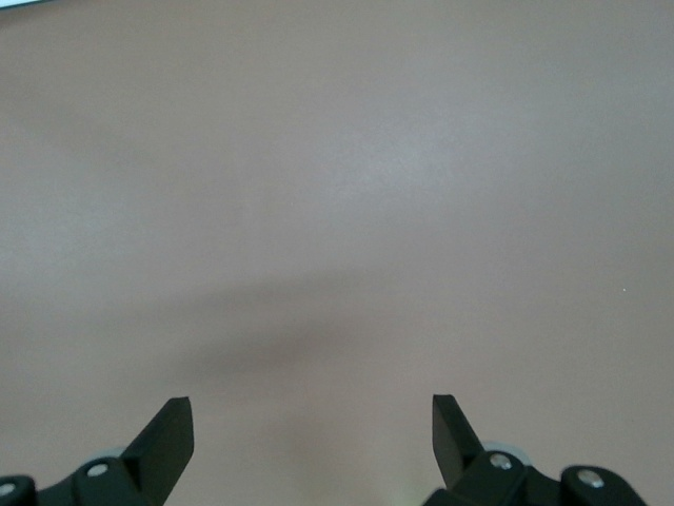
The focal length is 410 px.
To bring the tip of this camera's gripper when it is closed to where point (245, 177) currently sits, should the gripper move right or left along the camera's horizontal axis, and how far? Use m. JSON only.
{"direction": "left", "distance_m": 0.135}

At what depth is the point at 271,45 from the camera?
0.611 m

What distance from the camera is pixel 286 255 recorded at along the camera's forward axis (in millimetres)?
643

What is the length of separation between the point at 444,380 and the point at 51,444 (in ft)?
2.212

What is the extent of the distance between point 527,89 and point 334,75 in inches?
11.39

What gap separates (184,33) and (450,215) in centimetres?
49.1

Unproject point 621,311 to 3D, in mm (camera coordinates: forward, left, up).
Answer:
(633, -443, -89)

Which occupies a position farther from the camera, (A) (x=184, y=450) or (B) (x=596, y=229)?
(B) (x=596, y=229)

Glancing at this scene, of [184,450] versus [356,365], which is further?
[356,365]

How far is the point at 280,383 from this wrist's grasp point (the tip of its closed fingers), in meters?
0.530

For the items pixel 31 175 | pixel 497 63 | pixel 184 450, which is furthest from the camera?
pixel 31 175

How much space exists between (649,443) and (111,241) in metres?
0.925

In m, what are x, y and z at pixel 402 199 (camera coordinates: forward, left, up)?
(0.628, -0.097, 0.084)

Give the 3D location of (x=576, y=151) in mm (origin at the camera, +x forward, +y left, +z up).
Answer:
(611, -358, 156)

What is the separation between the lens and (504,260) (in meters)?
0.632

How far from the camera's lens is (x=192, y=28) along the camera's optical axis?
61.2 cm

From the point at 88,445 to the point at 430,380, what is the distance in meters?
0.586

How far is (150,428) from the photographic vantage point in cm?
12.5

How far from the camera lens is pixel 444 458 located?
0.129 metres

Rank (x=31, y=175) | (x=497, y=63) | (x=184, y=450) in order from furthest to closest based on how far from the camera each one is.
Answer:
1. (x=31, y=175)
2. (x=497, y=63)
3. (x=184, y=450)

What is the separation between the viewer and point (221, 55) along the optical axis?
0.615 meters

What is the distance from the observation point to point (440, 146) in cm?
61.8

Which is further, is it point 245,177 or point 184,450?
point 245,177

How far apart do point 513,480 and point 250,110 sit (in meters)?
0.619

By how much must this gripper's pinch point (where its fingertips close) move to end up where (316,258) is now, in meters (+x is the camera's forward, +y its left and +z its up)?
(0.478, 0.026, 0.053)

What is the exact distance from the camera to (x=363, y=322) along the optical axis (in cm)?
64.9

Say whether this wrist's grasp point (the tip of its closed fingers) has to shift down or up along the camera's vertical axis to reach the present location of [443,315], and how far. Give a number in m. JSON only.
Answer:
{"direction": "down", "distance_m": 0.037}
